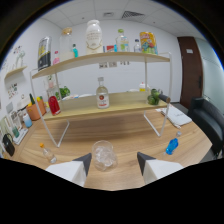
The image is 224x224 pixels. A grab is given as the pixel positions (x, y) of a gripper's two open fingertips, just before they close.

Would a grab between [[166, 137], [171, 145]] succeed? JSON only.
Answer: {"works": false, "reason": "misses"}

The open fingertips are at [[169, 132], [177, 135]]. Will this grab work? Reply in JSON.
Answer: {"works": false, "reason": "finger_hits_object"}

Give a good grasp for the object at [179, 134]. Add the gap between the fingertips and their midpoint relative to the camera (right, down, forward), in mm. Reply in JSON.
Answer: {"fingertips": [[173, 138], [180, 137]], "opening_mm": 40, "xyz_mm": [275, 107, 283]}

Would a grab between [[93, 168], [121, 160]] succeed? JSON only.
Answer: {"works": false, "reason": "slips"}

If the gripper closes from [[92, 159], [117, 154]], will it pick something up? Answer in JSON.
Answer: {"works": true}

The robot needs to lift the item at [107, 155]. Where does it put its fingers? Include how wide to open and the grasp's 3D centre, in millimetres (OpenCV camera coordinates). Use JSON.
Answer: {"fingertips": [[91, 160], [118, 154]], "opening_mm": 90, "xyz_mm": [-22, 142, 249]}

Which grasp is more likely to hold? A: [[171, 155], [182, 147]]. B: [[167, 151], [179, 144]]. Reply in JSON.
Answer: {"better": "B", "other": "misses"}

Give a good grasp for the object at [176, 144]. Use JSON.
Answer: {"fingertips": [[168, 140], [176, 150]]}

